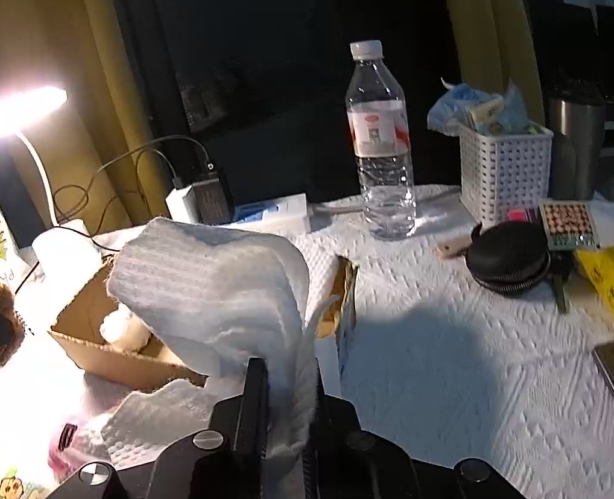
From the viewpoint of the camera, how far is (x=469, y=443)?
0.669 ft

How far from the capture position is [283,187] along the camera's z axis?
92.2cm

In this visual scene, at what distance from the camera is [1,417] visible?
260 mm

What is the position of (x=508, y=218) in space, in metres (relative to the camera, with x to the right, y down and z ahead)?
(0.244, -0.040, 0.403)

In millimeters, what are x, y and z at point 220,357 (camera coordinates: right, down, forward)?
(-30, 38, 124)

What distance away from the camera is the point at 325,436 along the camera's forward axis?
8.1 cm

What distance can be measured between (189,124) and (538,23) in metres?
1.28

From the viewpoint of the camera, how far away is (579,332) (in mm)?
251

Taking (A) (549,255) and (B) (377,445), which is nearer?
(B) (377,445)

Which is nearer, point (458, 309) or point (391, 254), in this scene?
point (458, 309)

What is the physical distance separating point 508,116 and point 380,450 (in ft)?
1.35

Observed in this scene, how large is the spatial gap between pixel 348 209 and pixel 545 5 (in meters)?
1.29

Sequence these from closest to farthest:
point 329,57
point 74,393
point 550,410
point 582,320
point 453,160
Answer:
point 550,410
point 582,320
point 74,393
point 329,57
point 453,160

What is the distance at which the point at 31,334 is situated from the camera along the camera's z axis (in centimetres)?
37.6

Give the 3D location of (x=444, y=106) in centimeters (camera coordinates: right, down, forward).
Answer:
(18.9, -19.5, 45.5)

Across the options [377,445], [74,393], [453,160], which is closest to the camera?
[377,445]

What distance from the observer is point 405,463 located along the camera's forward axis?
6.7cm

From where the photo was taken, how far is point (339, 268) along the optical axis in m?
0.29

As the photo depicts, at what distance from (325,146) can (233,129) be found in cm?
22.9

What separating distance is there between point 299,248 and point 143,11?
0.67 metres

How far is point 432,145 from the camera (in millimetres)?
955

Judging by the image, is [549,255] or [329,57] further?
[329,57]

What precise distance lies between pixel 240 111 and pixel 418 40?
0.49 metres
